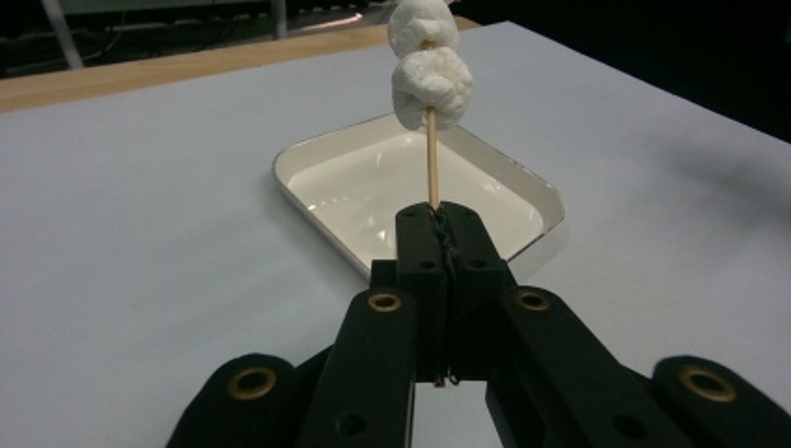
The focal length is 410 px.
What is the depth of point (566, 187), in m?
0.312
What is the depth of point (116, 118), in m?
0.295
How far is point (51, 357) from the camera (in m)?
0.169
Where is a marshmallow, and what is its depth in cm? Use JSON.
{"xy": [420, 23], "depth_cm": 10.1}
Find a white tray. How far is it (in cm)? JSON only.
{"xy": [349, 174], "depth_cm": 28.3}
